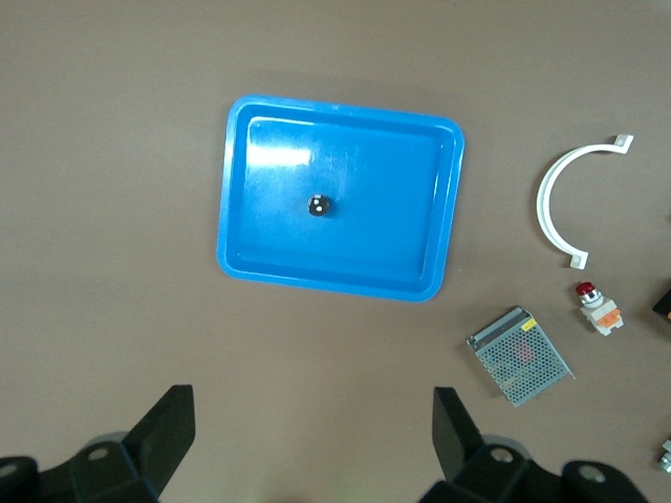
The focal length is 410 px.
Query: Compute the depth of pixel (57,412) in camera coordinates. Tell me briefly.
Result: Roughly 67.2 cm from the viewpoint.
Query: does pixel (540,168) exceed 98 cm in distance from the camera
Reply YES or NO.
Result: NO
Query: Can you tell how far pixel (507,136) is from the camera? Tell me briefly.
Result: Roughly 58.8 cm from the viewpoint.
Query: If you stretched a string from pixel (191,259) straight to pixel (507,136), how long would it be? Tell me briefly.
Result: Just about 50.8 cm.
Query: How far into the scene is pixel (545,339), counting from the camera? Tell me briefly.
Result: Somewhere near 59.5 cm.
Query: Any idea how far pixel (540,168) is from pixel (245,130)? Tell me briefly.
Result: Estimated: 43.4 cm.
Query: What's the distance to pixel (552,302) from the camera position? Tell me briefly.
Result: Looks like 62.4 cm.
Query: In this picture, how far from the camera is pixel (245,130)? Tell me briefly.
Result: Pixel (245,130) sits about 58.8 cm away.
